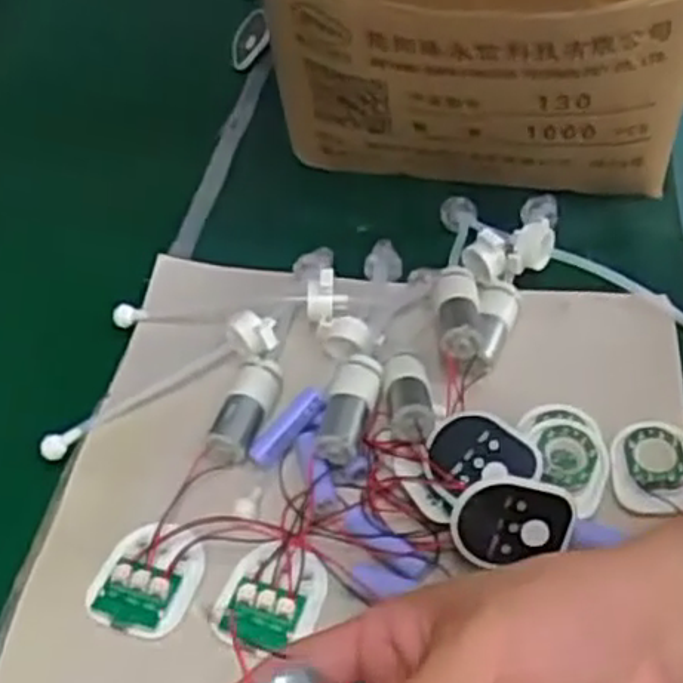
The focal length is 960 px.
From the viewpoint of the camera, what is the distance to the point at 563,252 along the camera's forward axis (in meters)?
0.605

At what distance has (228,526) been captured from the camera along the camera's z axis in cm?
49.7

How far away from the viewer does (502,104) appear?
0.590 m

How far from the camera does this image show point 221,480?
20.75 inches

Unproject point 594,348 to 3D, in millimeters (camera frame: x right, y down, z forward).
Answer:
(157, 4, 584)

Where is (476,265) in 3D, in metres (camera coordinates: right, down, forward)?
(0.089, -0.050, 0.619)

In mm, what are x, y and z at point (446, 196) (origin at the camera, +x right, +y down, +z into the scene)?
(78, -107, 690)

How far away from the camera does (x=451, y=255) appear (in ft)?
2.064

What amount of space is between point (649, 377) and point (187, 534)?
27.9 cm

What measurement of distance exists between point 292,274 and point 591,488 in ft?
0.783

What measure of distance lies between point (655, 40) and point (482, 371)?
221 millimetres

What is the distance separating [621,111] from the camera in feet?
1.933

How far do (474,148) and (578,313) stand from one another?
0.441 ft

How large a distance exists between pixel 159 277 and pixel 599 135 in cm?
30.2

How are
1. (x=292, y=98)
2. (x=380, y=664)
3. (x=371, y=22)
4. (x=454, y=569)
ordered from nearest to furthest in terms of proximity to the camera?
(x=380, y=664)
(x=454, y=569)
(x=371, y=22)
(x=292, y=98)

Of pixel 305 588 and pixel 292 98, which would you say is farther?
pixel 292 98

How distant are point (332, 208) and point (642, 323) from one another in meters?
0.234

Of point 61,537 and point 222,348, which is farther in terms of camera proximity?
point 222,348

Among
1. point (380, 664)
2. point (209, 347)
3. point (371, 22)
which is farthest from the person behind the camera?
point (209, 347)

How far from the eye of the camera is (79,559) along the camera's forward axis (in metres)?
0.508

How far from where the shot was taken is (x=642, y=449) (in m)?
0.520

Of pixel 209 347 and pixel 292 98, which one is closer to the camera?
pixel 209 347

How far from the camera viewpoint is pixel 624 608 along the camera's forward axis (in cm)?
30.2
